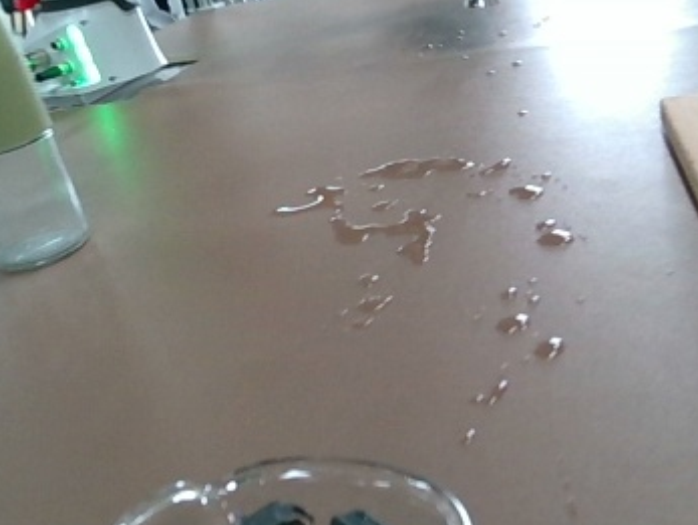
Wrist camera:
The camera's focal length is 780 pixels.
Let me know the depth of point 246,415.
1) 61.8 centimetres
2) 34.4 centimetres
2)
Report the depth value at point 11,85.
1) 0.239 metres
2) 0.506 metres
2)
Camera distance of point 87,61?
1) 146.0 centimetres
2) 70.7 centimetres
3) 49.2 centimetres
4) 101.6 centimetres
4)
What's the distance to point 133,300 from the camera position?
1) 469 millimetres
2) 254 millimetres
1)
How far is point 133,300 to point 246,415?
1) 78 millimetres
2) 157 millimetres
2)
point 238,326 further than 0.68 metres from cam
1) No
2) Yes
1)
